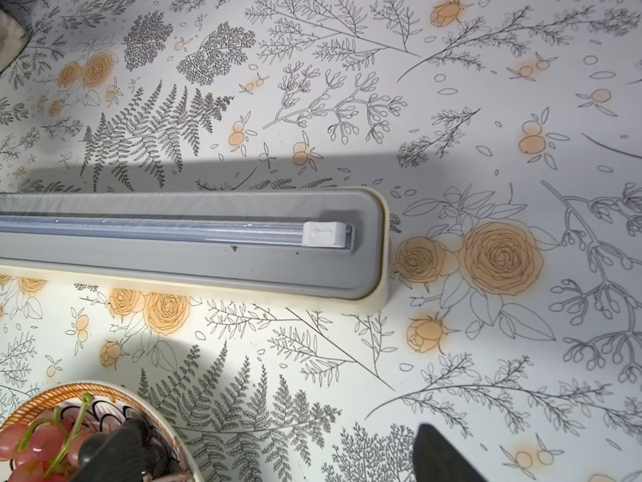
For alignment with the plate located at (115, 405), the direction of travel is left.
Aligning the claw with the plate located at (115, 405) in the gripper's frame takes 9.5 cm left and 8.9 cm down.
